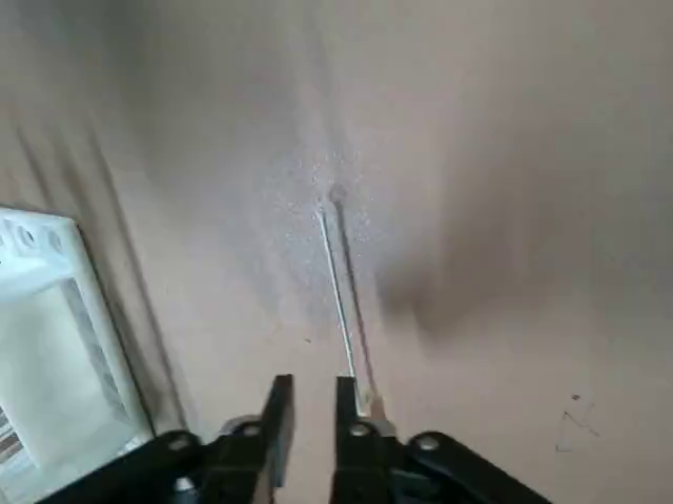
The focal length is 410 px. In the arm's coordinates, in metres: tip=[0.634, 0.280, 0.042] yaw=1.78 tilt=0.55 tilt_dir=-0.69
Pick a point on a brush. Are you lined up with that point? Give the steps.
Brush: pixel (340, 285)
Where the gripper would land: (355, 340)
Gap right in the image: about -0.008 m
Gap up in the image: about 0.027 m
Image right, in the arm's axes = (cos(yaw), sin(yaw)) = (cos(1.78), sin(1.78)) = (-0.208, 0.978)
Image up, in the arm's axes = (-sin(yaw), cos(yaw)) = (-0.978, -0.208)
Move = gap right * image right + gap up * image up = -0.008 * (-0.208, 0.978) + 0.027 * (-0.978, -0.208) = (-0.025, -0.013) m
Goal = tip + move = (0.634, 0.280) + (-0.025, -0.013) = (0.609, 0.267) m
Distance to move = sqrt((-0.025)^2 + (-0.013)^2) = 0.028 m
Lined up (within 0.02 m)? 0.028 >= 0.02, so no
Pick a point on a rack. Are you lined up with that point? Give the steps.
Rack: pixel (42, 337)
Where the gripper would land: (355, 340)
Gap right in the image: about -0.223 m
Gap up in the image: about -0.055 m
Image right, in the arm's axes = (cos(yaw), sin(yaw)) = (cos(1.78), sin(1.78)) = (-0.208, 0.978)
Image up, in the arm's axes = (-sin(yaw), cos(yaw)) = (-0.978, -0.208)
Move = gap right * image right + gap up * image up = -0.223 * (-0.208, 0.978) + (-0.055) * (-0.978, -0.208) = (0.100, -0.207) m
Goal = tip + move = (0.634, 0.280) + (0.100, -0.207) = (0.734, 0.073) m
Distance to move = sqrt(0.100^2 + (-0.207)^2) = 0.230 m
Lined up (within 0.02 m)? 0.230 >= 0.02, so no
